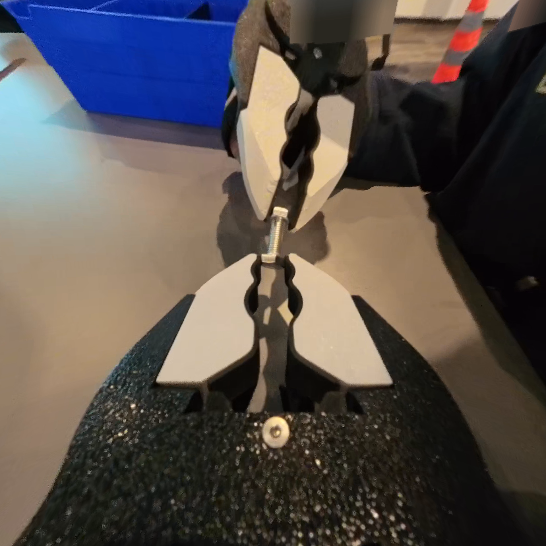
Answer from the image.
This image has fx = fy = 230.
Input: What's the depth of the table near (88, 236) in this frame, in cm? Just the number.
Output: 20.9
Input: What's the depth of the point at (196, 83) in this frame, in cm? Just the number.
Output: 26.4
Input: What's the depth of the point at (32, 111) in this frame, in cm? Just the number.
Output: 32.5
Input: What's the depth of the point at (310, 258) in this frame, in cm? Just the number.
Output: 20.2
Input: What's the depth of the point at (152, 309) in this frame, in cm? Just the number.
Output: 17.4
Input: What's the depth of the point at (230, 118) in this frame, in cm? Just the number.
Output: 15.0
